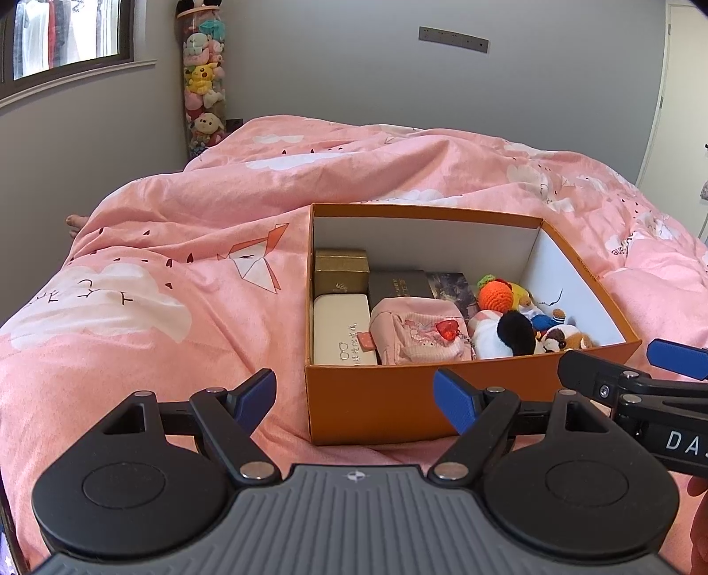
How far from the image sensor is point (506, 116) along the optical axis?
1720 mm

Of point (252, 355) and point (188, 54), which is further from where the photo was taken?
point (188, 54)

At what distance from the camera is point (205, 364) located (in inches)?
10.85

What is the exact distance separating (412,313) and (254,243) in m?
0.258

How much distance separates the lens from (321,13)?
4.655 feet

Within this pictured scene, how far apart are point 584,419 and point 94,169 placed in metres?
1.677

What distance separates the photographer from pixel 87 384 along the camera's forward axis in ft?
0.482

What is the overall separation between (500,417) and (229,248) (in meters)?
0.424

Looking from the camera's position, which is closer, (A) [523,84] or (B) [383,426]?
(B) [383,426]

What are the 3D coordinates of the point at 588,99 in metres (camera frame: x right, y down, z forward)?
(1.581, -1.321, 1.516)

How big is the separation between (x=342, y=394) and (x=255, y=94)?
2.142 m

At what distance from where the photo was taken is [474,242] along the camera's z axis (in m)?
0.392

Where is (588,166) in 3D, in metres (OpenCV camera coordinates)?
(0.981, -0.541, 1.053)

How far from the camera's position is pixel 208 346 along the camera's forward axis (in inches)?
11.56

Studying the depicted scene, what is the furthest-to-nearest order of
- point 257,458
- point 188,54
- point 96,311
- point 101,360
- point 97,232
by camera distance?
point 188,54 > point 97,232 > point 96,311 > point 101,360 > point 257,458

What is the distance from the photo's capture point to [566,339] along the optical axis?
0.927 ft

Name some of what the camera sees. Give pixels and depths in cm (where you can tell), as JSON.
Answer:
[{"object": "pink pouch", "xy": [416, 332], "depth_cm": 29.6}, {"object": "open orange box", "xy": [398, 403], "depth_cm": 21.9}, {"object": "dark box", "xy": [401, 283], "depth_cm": 37.9}, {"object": "orange crocheted ball", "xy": [496, 297], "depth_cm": 34.8}, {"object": "pink duvet", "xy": [177, 310], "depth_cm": 29.3}, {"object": "cream glasses case", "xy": [341, 327]}]

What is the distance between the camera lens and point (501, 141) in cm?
107.4
